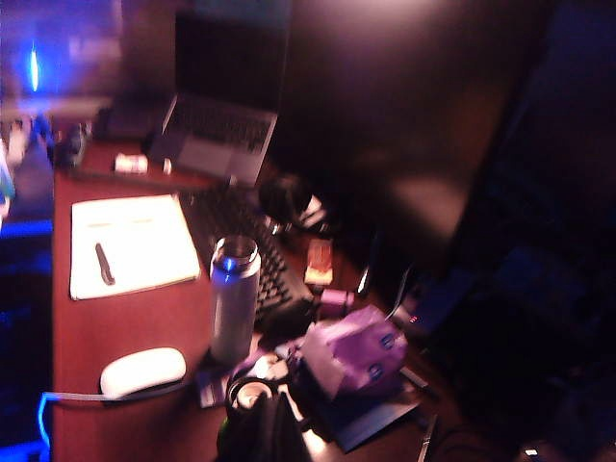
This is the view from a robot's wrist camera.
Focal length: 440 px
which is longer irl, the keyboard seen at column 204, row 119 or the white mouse keyboard
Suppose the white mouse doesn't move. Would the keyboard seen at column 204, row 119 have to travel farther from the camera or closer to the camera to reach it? closer
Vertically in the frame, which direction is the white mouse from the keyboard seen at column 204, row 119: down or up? down
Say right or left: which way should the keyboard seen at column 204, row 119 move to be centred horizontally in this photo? right
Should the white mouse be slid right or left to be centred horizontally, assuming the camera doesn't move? right
